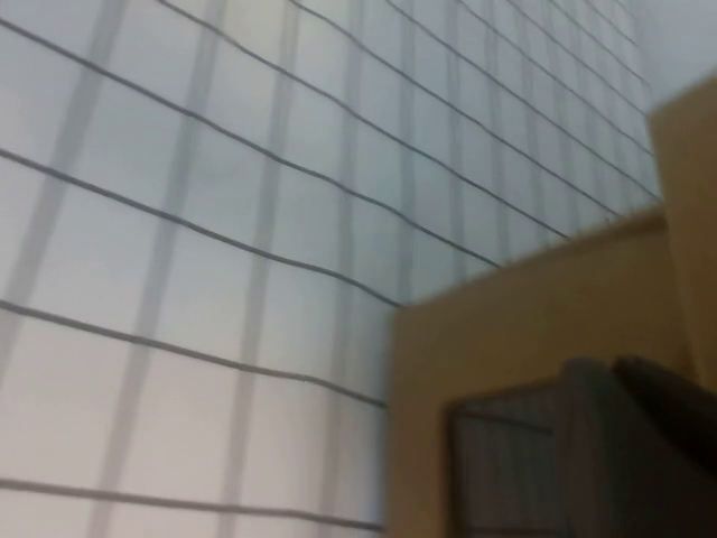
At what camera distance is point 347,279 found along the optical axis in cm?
31.3

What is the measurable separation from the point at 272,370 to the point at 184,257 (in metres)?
0.06

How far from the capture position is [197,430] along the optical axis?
0.776 feet

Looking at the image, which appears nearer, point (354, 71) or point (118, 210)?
point (118, 210)

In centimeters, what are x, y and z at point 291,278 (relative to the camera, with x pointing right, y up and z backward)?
(-2.5, -0.1, -29.1)

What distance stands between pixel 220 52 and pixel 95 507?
0.657 feet

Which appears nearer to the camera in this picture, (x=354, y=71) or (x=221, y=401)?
(x=221, y=401)

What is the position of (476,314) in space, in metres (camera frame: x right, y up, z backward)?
(0.050, -0.015, -0.263)

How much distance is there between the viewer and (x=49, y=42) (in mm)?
251

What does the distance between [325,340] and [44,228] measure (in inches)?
4.72

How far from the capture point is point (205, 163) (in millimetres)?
280

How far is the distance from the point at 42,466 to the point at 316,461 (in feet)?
0.34

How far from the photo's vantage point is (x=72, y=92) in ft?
0.82

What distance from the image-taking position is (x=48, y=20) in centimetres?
25.4

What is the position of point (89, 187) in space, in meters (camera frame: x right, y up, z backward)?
(-0.092, 0.031, -0.241)

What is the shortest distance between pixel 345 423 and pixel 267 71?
0.554ft

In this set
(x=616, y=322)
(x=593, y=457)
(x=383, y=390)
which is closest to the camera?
(x=593, y=457)

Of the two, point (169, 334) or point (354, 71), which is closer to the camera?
point (169, 334)

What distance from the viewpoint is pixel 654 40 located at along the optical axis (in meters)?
0.66

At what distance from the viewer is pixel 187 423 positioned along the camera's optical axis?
23.5 cm

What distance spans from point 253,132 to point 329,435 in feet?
0.45

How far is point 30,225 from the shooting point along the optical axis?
22.2cm

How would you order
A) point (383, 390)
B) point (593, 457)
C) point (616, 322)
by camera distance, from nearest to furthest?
point (593, 457), point (616, 322), point (383, 390)
